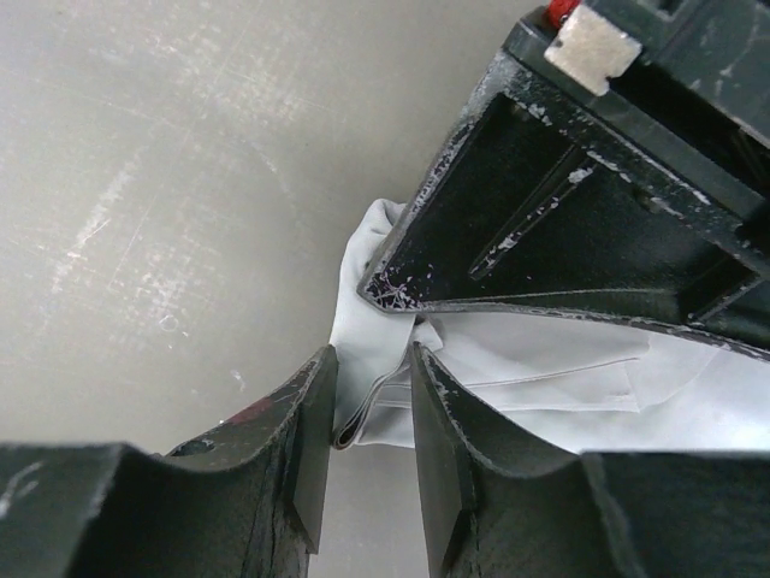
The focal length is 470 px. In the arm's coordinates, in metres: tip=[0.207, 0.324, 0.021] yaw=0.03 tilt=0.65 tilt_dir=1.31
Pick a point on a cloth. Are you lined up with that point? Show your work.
Cloth: pixel (584, 384)
Going straight down, the gripper lands at: (371, 353)
Offset right in the picture ≈ 0.079 m
Offset up in the picture ≈ -0.017 m
Picture right, in the arm's axes = (cos(yaw), sin(yaw)) = (cos(0.03), sin(0.03)) = (1.000, 0.030)
Picture up, in the arm's axes = (-sin(yaw), cos(yaw)) = (-0.030, 1.000)
Move = offset right · picture right + offset up · picture up = 0.079 · (1.000, 0.030) + (-0.017) · (-0.030, 1.000) = (0.080, -0.015) m
Goal = tip + move = (0.207, 0.324) + (0.080, -0.015) = (0.287, 0.309) m
Length of the move = √(0.080² + (-0.015)²) = 0.081 m
Lined up (within 0.02 m)? 0.081 ≥ 0.02, so no
